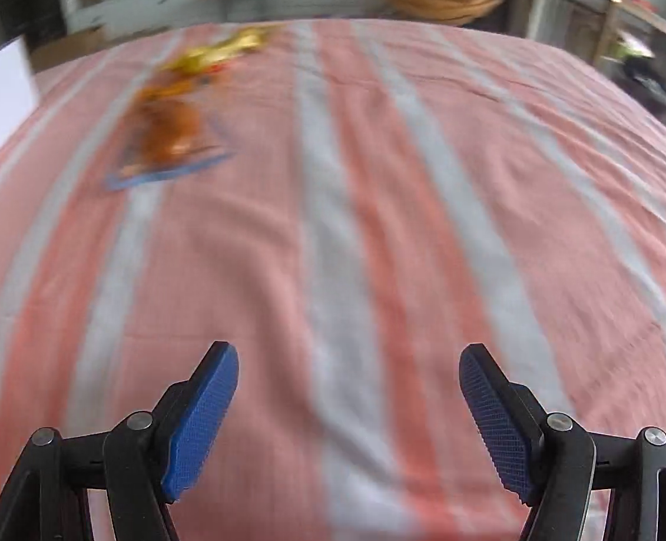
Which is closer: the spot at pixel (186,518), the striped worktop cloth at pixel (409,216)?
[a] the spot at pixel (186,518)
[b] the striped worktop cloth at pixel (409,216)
[a] the spot at pixel (186,518)
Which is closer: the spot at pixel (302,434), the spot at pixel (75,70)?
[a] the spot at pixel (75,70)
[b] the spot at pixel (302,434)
[b] the spot at pixel (302,434)
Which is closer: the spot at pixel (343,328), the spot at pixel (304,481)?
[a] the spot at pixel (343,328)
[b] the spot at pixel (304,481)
[b] the spot at pixel (304,481)
